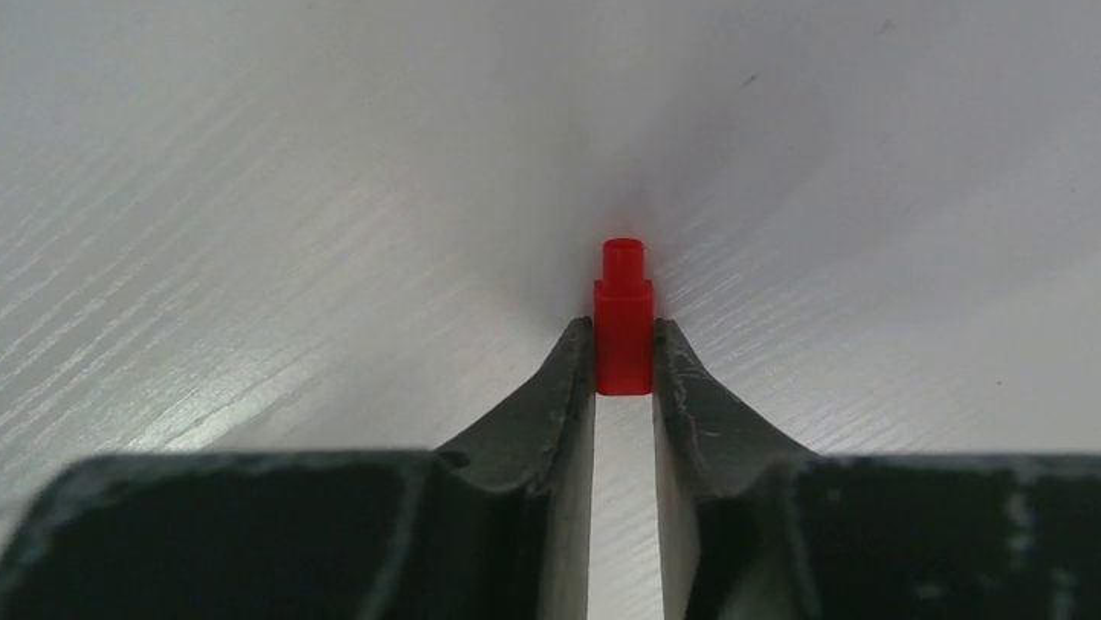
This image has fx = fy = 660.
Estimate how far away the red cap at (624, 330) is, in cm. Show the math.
Physical size: about 3.4 cm
Edges: (624, 238), (624, 394)
Size in the image = 394 - 238 = 156 px
Distance from the camera = focal length * physical size / size in the image = 660 * 3.4 / 156 = 14.4 cm
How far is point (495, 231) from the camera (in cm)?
14.3
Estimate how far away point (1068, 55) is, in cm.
13.6
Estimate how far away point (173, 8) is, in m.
0.127
